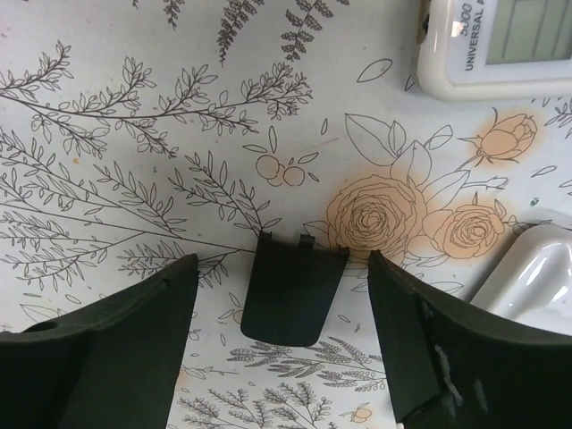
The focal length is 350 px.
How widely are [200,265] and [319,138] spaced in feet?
0.25

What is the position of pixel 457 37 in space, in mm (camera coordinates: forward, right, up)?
(92, 45, 48)

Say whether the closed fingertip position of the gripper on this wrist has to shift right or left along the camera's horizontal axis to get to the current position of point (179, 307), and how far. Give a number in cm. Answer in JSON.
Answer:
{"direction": "left", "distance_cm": 3.7}

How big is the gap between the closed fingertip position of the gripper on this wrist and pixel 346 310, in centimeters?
4.2

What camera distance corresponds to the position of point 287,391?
19.4 cm

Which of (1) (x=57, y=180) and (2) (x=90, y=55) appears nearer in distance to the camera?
(2) (x=90, y=55)

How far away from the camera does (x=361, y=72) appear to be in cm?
11.7

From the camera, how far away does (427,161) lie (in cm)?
13.1

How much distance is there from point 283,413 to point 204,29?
0.651 feet

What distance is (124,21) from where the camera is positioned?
11.0cm

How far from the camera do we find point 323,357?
0.18 meters

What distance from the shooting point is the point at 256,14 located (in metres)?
0.11

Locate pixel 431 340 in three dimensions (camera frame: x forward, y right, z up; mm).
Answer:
(86, 36, -30)

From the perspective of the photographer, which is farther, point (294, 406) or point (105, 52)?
point (294, 406)

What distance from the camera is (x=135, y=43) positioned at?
0.11 metres

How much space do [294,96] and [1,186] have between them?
120 mm

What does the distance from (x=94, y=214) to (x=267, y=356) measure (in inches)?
4.21

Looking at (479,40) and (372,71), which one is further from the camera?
(372,71)

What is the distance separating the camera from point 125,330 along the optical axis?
0.276ft

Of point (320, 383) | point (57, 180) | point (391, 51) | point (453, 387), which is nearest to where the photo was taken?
point (453, 387)

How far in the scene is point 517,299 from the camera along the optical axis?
141 millimetres

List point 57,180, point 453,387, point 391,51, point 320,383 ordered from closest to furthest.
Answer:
1. point 453,387
2. point 391,51
3. point 57,180
4. point 320,383

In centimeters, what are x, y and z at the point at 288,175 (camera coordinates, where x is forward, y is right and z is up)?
(13.4, 0.1, 1.6)

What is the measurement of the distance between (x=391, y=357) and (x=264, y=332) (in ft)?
0.21

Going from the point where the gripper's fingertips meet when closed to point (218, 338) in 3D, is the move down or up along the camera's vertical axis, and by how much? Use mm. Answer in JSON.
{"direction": "down", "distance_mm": 41}

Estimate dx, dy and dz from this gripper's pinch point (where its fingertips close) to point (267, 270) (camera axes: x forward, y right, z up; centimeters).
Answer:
(0.0, -0.7, -0.3)

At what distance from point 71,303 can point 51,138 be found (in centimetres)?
8.0
